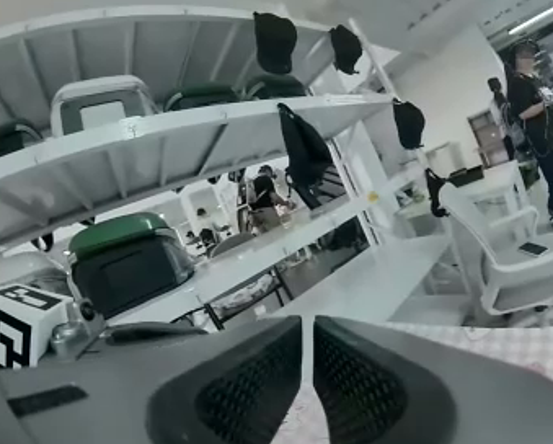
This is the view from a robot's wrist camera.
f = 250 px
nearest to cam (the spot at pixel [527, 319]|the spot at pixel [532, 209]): spot at pixel [527, 319]
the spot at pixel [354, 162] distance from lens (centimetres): 162.3
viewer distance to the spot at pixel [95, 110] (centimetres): 58.1
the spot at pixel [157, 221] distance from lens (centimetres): 65.3
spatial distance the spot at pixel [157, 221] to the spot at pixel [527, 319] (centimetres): 144.5
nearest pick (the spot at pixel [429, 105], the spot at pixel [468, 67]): spot at pixel [468, 67]
